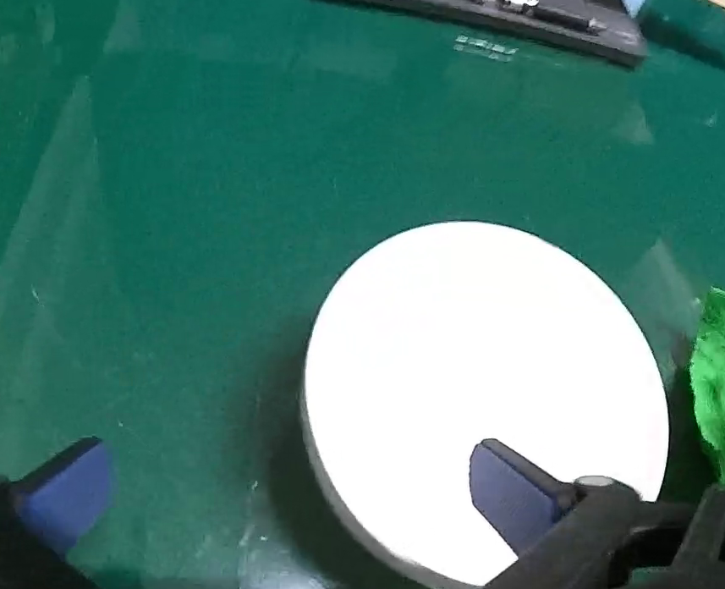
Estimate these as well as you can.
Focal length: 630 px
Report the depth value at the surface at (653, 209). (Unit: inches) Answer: 12
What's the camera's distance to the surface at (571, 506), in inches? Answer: 4
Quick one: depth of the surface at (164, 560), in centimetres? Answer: 18
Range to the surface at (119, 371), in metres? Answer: 0.20
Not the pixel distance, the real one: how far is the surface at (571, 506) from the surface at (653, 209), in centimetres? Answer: 26
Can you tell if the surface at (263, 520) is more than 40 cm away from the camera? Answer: No.
